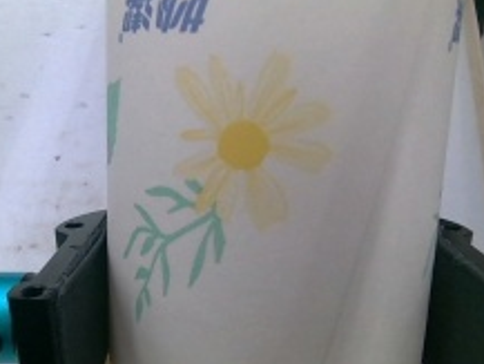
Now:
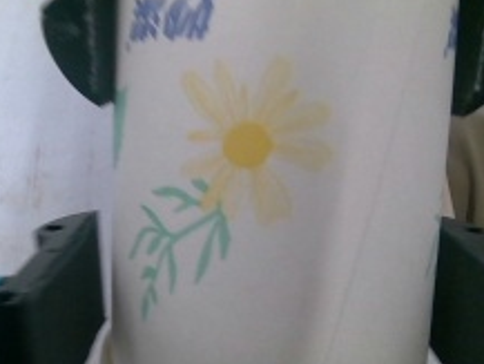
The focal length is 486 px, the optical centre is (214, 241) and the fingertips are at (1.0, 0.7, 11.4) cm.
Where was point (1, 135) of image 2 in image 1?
[92, 144]
